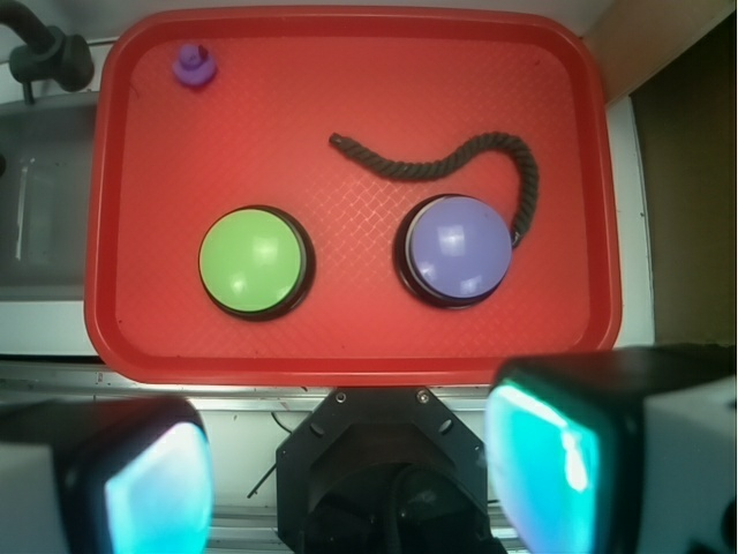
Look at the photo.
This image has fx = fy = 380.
### Along the viewing direction, how far away is the purple button at [458, 248]? Round it.
26 centimetres

### Along the viewing direction, how far away is the green button at [253, 261]? Round it.
26 centimetres

### Along the viewing direction, how far away is the duck at [193, 66]? Round it.
28 centimetres

### Along the viewing direction, how far away is the red tray at [347, 345]? Round it.
29 centimetres

### Along the viewing direction, how far away is the point at [16, 185]? Round it.
29 centimetres

